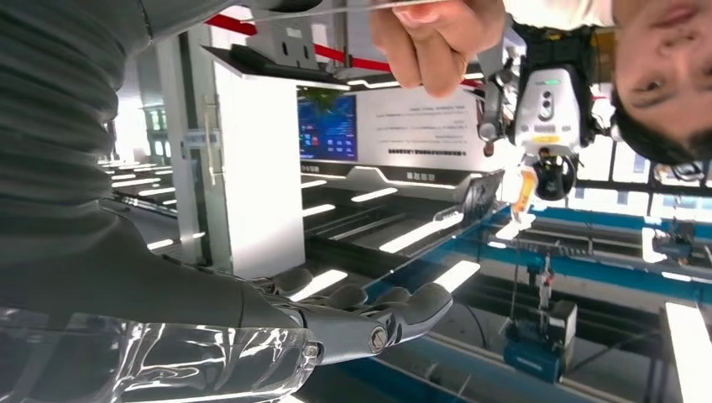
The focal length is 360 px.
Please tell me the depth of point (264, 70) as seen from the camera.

109.3 cm

